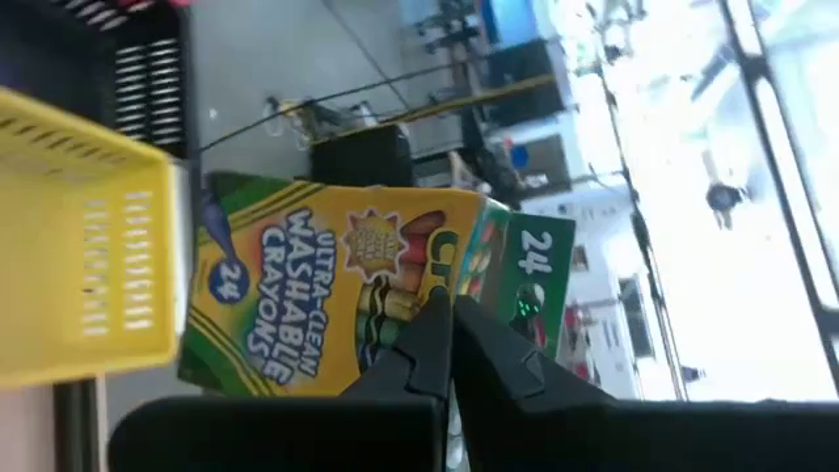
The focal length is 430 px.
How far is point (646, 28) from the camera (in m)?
3.275
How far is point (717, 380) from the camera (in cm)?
318.9
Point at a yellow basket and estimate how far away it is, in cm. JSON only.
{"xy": [85, 178], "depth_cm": 23.3}
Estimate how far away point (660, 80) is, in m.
3.303
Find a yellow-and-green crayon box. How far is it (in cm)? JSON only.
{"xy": [324, 260], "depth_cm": 12.3}
